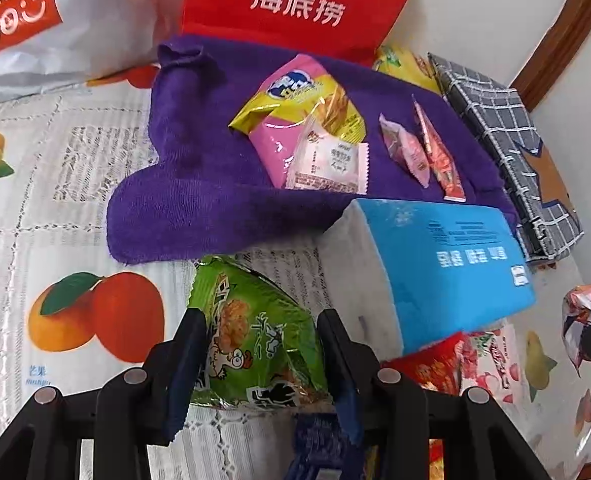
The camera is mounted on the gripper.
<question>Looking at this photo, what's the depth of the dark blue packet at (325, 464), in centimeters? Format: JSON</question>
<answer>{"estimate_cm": 12.6}</answer>
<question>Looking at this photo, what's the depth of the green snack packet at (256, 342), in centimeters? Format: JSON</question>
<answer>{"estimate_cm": 9.7}</answer>
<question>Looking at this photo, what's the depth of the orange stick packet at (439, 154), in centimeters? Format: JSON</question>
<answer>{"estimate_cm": 29.9}</answer>
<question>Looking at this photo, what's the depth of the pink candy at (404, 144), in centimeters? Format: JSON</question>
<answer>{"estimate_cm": 26.8}</answer>
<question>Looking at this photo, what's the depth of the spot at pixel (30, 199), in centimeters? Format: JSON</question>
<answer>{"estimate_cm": 15.3}</answer>
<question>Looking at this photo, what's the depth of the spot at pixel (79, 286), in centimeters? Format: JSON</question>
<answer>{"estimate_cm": 14.3}</answer>
